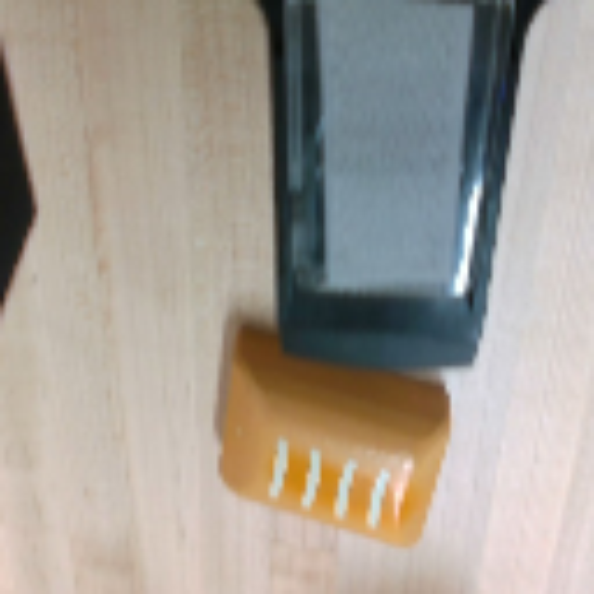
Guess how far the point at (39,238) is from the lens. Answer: 8.7in
